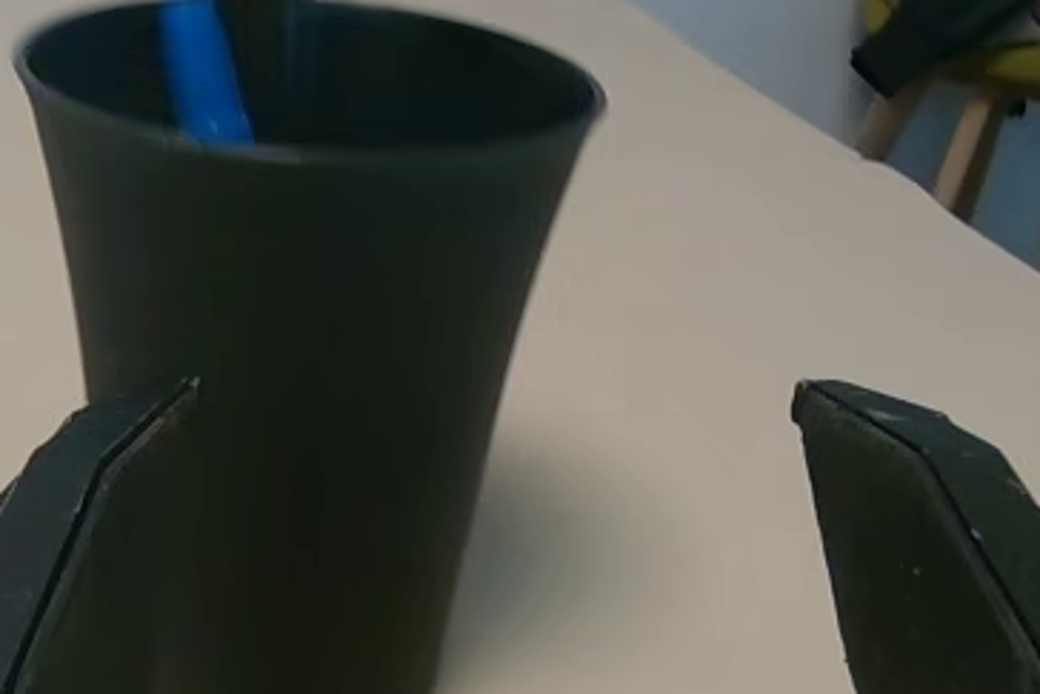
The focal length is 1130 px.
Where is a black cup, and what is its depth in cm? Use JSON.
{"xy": [330, 269], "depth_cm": 13.6}
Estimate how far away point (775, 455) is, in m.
0.294
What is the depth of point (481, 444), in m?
0.181
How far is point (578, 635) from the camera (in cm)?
22.7
